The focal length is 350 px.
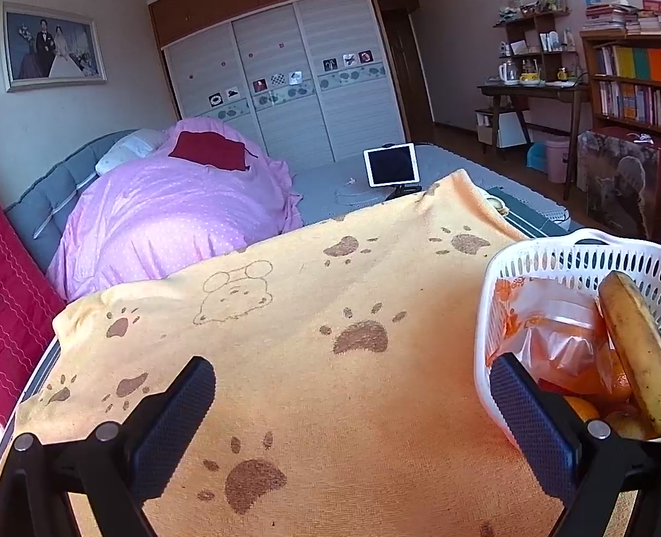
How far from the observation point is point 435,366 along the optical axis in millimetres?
239

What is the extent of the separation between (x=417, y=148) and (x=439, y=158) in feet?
1.270

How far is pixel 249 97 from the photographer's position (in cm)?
333.1

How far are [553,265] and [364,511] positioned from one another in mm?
212

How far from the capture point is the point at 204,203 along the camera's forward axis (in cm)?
105.2

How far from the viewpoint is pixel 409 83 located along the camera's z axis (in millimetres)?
4905

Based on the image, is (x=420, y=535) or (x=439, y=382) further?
(x=439, y=382)

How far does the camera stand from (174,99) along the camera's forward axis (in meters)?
3.251

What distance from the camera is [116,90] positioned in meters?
2.109

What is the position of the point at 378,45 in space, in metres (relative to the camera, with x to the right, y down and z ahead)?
(0.484, -2.402, 3.120)

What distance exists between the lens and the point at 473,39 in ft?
9.703

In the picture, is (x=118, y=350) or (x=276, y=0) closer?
(x=118, y=350)

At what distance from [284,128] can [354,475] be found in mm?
3741

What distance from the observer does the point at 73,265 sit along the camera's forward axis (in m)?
1.090

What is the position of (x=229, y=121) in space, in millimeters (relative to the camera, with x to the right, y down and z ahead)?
(-1124, -1595, 3427)

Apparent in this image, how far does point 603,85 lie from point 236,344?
244.6 centimetres

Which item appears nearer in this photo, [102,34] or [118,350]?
[118,350]
